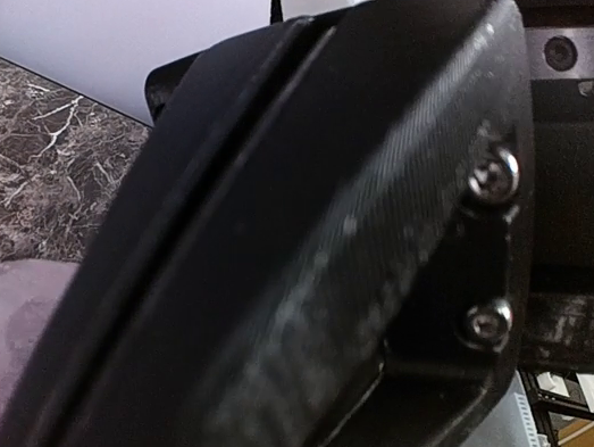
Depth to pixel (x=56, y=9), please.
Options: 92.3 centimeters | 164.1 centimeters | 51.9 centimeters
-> 51.9 centimeters
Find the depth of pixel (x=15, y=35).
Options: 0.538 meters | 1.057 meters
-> 0.538 meters
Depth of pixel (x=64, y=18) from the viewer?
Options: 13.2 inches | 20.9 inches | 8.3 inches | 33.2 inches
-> 20.9 inches
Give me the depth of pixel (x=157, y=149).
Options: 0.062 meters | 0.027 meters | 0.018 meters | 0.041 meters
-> 0.041 meters
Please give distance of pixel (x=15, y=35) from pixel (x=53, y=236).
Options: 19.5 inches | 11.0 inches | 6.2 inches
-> 19.5 inches
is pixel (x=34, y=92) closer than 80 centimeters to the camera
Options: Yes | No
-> Yes
